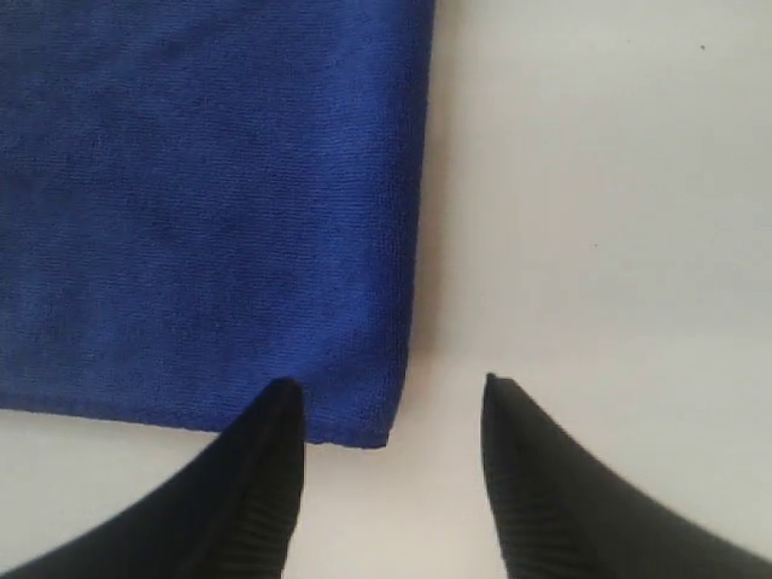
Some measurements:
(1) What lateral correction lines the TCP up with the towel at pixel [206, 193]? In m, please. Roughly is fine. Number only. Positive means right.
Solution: -0.06
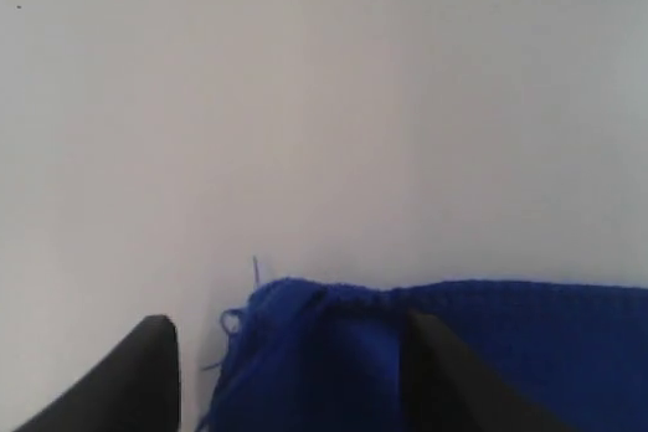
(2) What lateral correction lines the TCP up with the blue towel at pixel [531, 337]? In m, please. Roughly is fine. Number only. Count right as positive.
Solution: 0.06
